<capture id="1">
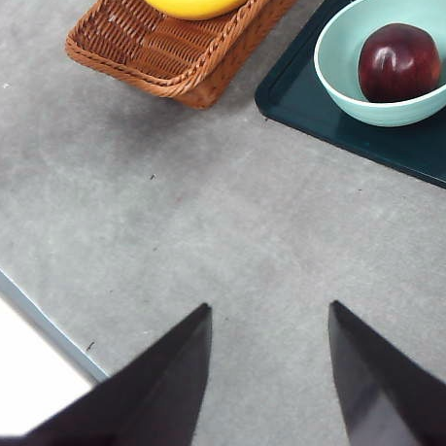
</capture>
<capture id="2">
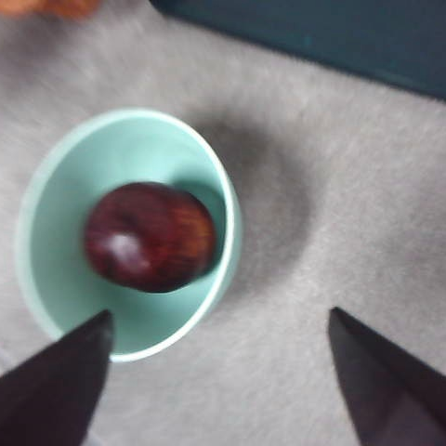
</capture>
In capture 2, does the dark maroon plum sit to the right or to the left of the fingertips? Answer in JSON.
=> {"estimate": "left"}
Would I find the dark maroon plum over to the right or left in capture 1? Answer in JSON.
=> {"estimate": "right"}
